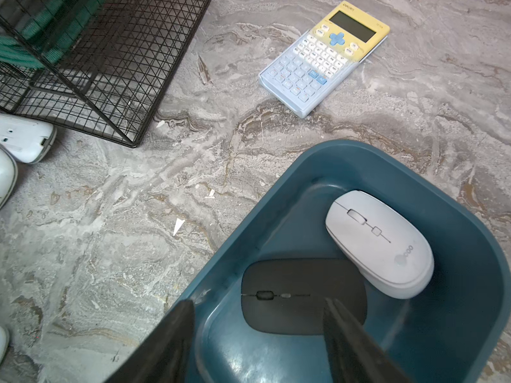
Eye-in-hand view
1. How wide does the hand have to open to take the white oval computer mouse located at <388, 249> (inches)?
My estimate is 2.4 in.
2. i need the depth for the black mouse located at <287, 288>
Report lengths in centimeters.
Roughly 18.9 cm from the viewpoint.
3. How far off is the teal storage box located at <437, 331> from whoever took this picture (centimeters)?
The depth is 16.3 cm.
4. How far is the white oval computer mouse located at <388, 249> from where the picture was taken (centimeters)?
Approximately 18.5 cm.
